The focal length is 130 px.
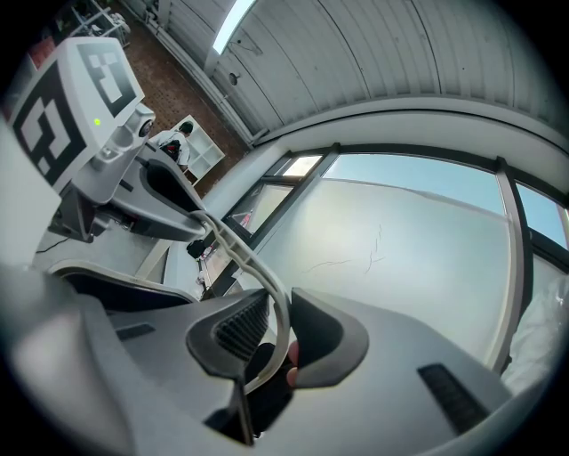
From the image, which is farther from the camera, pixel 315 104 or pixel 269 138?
pixel 269 138

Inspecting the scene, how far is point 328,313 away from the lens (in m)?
0.06

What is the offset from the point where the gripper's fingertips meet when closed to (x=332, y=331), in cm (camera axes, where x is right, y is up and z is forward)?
(3.3, -0.2, -5.0)

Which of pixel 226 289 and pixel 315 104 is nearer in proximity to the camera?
pixel 226 289

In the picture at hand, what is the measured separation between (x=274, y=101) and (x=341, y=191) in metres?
1.91

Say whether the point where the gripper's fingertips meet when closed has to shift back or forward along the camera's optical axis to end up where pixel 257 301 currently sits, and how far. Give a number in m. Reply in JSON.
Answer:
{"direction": "back", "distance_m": 0.021}

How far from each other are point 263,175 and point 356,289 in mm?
1915

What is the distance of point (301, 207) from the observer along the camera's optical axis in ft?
3.98

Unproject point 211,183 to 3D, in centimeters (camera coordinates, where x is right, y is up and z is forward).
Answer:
(-147.7, 85.8, 253.3)

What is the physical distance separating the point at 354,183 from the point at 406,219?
52.8 centimetres

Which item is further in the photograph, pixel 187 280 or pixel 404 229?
pixel 187 280

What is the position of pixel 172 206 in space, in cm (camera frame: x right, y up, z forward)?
(-10.5, 1.8, 10.8)

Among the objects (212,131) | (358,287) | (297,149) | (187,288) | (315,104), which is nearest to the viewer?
(358,287)

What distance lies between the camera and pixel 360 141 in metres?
1.20

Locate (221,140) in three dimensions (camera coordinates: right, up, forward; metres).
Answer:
(-1.251, 1.736, 2.375)

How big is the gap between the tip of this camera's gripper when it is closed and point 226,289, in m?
1.19

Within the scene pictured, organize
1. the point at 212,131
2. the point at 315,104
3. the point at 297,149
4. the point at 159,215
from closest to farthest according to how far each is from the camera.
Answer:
1. the point at 159,215
2. the point at 315,104
3. the point at 297,149
4. the point at 212,131

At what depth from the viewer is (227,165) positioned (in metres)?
2.62

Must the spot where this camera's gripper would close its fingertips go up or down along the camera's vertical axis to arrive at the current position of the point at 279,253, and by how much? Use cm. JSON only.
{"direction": "down", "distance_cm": 17.0}

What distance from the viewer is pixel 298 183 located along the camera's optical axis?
1275 mm

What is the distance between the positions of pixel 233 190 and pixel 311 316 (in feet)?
6.45

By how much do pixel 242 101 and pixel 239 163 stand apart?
126.2 centimetres

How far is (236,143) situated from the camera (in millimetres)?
2573

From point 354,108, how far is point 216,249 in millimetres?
2342

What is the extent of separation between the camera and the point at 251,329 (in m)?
0.07

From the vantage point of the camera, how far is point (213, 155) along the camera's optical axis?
7.279ft

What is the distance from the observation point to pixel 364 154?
120.1 centimetres
